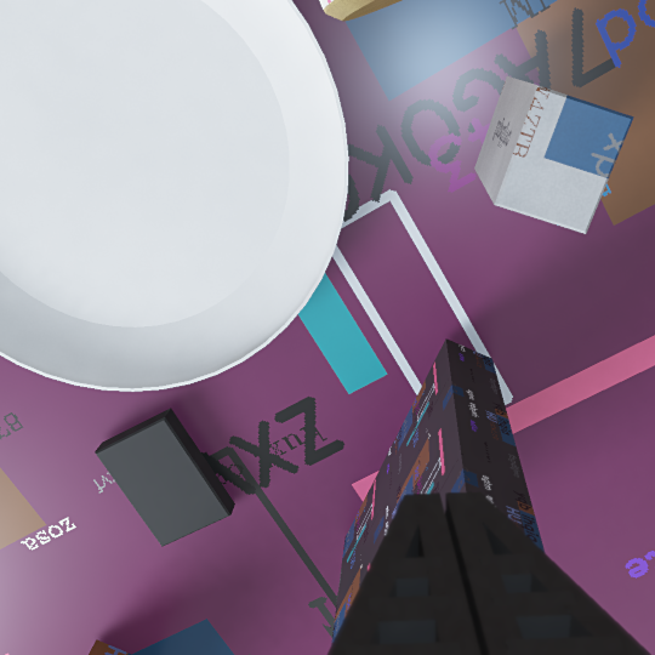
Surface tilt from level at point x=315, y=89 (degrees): 28
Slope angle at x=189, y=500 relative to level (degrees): 0
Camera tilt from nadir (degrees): 20
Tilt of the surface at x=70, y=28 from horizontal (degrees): 0
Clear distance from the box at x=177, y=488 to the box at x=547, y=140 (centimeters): 16
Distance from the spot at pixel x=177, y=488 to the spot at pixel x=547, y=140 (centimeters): 21
